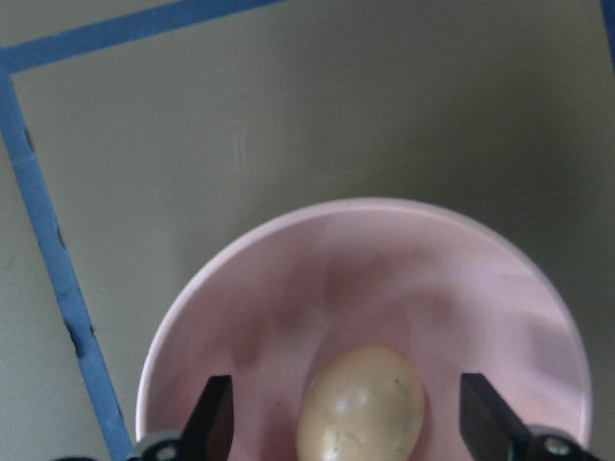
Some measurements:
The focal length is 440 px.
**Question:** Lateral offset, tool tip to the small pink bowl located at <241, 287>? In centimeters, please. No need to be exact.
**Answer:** 3 cm to the left

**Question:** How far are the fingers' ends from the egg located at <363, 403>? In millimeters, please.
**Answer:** 11 mm

